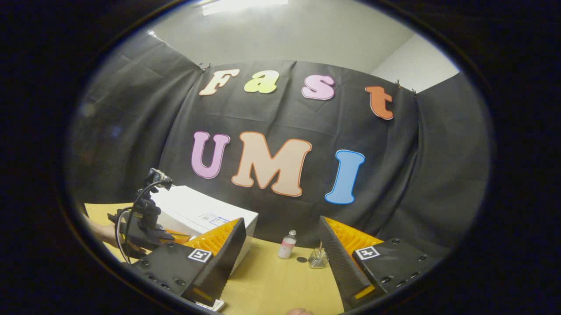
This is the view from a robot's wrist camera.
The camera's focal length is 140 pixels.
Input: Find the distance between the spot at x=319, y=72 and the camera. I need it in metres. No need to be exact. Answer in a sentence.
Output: From the lens, the spot at x=319, y=72 is about 0.73 metres away.
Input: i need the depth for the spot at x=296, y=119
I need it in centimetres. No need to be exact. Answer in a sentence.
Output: Relative to the camera, the spot at x=296, y=119 sits at a depth of 70 centimetres.
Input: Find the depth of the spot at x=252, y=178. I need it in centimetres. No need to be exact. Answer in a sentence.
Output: The camera sees the spot at x=252, y=178 at a depth of 69 centimetres.
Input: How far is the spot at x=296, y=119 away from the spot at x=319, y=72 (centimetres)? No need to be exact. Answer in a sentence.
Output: The spot at x=296, y=119 and the spot at x=319, y=72 are 45 centimetres apart.
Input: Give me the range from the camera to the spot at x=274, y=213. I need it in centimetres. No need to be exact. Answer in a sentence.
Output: The depth of the spot at x=274, y=213 is 67 centimetres.
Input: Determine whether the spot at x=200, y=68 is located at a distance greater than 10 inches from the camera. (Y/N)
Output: Y
